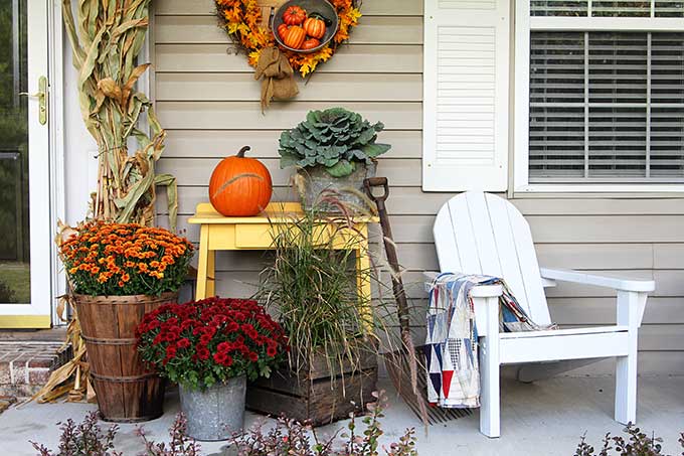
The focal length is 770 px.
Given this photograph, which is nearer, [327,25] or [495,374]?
[495,374]

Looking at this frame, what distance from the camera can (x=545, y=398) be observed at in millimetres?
3355

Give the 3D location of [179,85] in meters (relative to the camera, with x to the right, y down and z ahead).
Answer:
(-0.76, -0.67, 3.59)

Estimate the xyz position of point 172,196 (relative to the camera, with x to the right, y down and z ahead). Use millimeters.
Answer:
(-782, -144, 3541)

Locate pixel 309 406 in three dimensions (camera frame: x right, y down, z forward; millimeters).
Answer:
(-121, 659, 2838)

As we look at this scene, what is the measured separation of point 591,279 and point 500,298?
0.39m

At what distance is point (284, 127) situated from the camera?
3613mm

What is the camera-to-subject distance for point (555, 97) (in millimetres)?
3684

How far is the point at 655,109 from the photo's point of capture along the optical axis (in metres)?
3.71

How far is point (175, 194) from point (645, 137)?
7.43 feet

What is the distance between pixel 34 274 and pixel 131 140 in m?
0.76

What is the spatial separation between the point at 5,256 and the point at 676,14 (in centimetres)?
339

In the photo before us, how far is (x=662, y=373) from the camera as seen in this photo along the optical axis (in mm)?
3752

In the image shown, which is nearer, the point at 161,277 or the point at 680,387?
the point at 161,277

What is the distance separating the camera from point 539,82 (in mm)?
3680

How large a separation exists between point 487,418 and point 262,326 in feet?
2.94

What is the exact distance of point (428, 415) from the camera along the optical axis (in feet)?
9.89

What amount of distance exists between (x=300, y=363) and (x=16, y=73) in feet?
6.37

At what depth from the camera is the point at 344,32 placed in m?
3.55

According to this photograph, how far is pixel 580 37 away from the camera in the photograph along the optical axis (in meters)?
3.67
